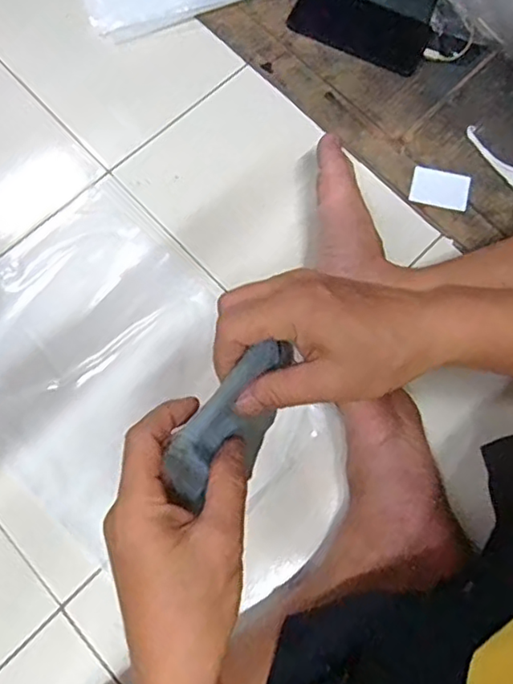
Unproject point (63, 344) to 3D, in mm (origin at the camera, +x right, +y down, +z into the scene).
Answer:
(-193, 2, 598)

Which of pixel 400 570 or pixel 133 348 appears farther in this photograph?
pixel 133 348

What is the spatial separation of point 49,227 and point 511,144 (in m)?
0.51

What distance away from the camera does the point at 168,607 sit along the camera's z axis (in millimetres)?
295

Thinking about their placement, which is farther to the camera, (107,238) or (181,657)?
(107,238)

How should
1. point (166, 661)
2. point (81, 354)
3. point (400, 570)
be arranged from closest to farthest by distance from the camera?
point (166, 661)
point (400, 570)
point (81, 354)

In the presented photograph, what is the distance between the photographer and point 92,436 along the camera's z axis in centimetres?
59.4

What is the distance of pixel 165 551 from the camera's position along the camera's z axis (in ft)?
1.00

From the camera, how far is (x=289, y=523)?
2.054 ft

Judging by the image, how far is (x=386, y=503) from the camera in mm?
518

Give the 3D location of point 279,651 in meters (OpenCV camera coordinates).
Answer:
(0.017, 0.235, 0.491)

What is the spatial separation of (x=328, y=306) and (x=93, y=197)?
405mm

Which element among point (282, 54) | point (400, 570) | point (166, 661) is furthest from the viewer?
point (282, 54)

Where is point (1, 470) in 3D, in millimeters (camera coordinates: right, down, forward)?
(-236, 116, 564)

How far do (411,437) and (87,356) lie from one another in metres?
0.32

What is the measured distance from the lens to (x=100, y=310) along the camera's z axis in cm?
61.1

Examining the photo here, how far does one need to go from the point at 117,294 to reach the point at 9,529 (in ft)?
0.78

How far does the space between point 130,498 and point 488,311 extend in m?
0.21

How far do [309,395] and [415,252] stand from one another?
0.37 meters

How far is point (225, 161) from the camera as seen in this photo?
0.65 m

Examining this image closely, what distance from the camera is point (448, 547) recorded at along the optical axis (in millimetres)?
514

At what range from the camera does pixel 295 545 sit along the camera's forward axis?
0.62 meters
